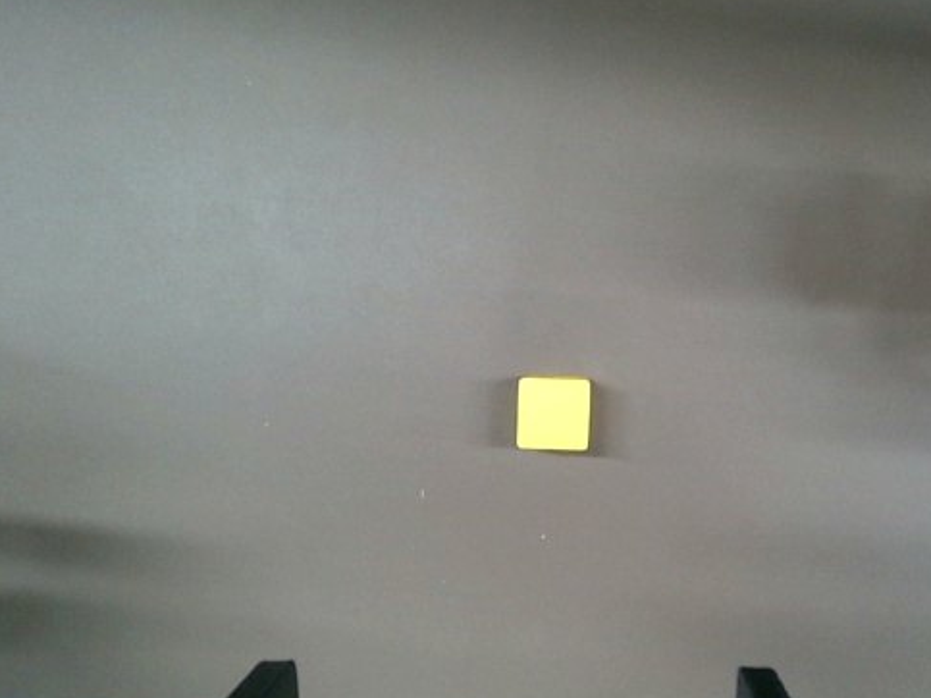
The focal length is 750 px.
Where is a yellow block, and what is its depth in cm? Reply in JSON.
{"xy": [554, 405], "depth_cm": 51.8}
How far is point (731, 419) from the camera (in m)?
0.567
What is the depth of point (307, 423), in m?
0.571
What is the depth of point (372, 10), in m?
0.543
